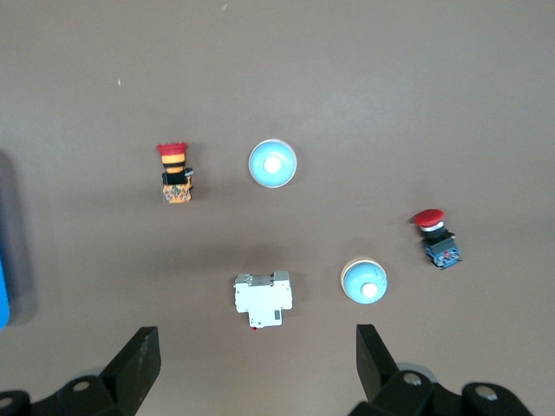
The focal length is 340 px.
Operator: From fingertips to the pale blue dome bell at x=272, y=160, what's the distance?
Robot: 28.5 cm
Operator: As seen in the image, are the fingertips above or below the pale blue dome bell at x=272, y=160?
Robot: below
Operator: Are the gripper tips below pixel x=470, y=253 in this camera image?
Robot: yes
